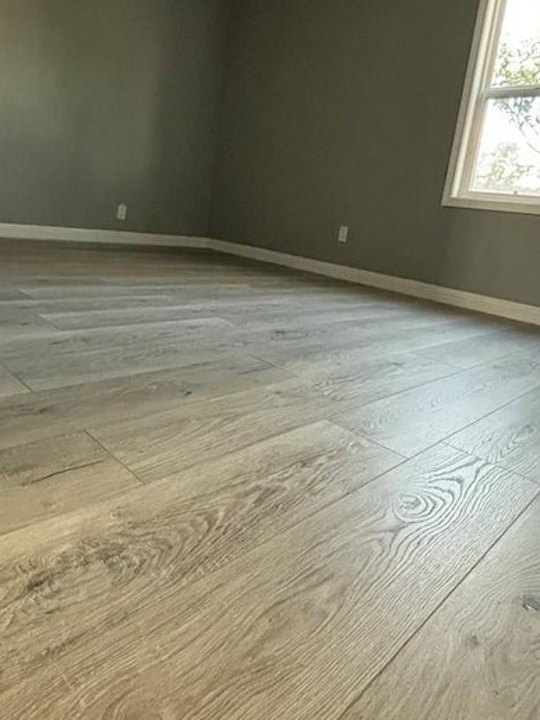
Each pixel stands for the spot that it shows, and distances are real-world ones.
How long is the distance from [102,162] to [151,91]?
766mm

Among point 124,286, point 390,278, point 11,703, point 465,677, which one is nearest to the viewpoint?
point 11,703

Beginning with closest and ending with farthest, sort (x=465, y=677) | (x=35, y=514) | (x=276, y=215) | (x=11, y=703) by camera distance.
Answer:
(x=11, y=703)
(x=465, y=677)
(x=35, y=514)
(x=276, y=215)

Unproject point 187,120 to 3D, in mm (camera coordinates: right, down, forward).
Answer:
(-750, -2202, 4211)

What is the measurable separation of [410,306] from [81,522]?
8.26 feet

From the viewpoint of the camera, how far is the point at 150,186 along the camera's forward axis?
4162 millimetres

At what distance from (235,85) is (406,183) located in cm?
207

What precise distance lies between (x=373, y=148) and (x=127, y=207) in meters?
2.11

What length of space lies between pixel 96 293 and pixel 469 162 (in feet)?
8.10

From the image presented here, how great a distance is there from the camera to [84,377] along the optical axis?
4.11ft

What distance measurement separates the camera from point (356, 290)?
326 cm

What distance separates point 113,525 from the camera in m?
0.76

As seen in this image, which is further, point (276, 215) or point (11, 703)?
point (276, 215)

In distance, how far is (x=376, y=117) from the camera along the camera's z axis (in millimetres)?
3396

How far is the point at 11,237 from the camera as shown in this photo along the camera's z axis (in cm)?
345

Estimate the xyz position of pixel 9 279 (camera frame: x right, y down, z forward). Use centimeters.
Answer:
(-114, -37, 213)

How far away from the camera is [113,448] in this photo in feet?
3.14

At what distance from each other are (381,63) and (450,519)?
346 centimetres

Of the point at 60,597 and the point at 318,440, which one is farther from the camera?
the point at 318,440

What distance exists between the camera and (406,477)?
39.2 inches

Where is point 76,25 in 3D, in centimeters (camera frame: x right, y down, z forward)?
(-142, -246, 330)

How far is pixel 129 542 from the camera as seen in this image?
733 millimetres
